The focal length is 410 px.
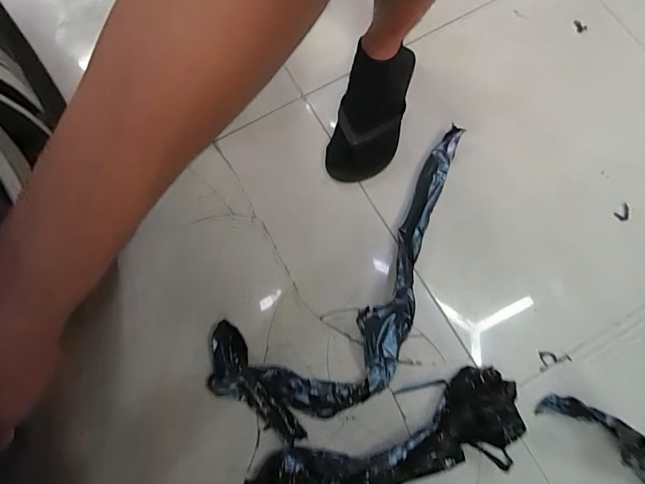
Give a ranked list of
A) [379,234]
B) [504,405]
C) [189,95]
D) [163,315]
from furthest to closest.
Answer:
[379,234] > [163,315] > [504,405] > [189,95]

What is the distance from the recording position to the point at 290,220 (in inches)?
27.49

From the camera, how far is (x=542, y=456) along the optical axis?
1.938 feet

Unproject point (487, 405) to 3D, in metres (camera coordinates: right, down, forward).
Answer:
(0.228, 0.226, 0.569)

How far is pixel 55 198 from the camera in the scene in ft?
0.683

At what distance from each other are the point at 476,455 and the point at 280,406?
29.2 centimetres

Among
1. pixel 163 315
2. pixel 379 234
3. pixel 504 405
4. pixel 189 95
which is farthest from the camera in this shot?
pixel 379 234

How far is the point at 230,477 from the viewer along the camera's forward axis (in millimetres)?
584

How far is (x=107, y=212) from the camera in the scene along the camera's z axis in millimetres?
210

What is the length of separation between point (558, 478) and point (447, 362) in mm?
211

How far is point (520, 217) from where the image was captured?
0.813 metres

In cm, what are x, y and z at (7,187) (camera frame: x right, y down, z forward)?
(-33.2, -5.7, 43.4)

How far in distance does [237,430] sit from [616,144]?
0.796 meters

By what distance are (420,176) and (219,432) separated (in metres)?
0.508

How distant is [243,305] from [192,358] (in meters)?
0.108

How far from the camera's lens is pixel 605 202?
0.708 meters

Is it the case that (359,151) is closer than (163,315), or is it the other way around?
(163,315)

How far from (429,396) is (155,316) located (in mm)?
424

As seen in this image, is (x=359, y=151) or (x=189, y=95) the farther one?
(x=359, y=151)

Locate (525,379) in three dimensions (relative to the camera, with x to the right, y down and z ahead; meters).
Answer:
(0.309, 0.210, 0.627)

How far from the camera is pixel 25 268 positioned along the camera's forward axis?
21.0 centimetres

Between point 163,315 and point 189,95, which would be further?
point 163,315

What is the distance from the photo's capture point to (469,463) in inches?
23.47
